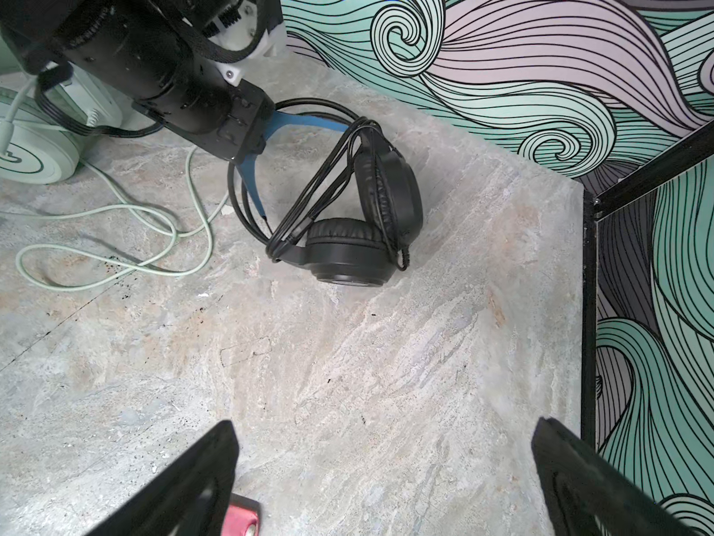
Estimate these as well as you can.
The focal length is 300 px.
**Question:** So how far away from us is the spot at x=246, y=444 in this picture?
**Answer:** 34.3 cm

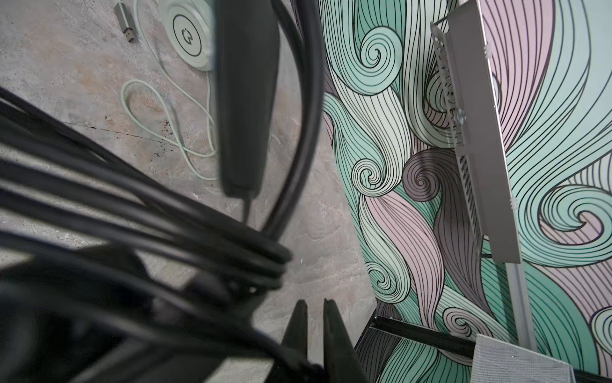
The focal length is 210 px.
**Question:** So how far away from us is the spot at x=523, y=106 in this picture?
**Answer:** 41.2 cm

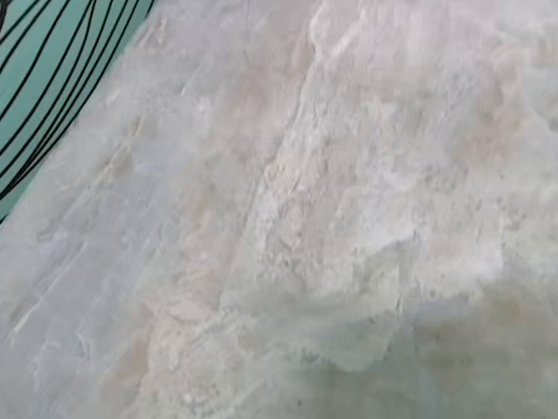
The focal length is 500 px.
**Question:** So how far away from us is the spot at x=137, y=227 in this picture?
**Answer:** 24.1 cm

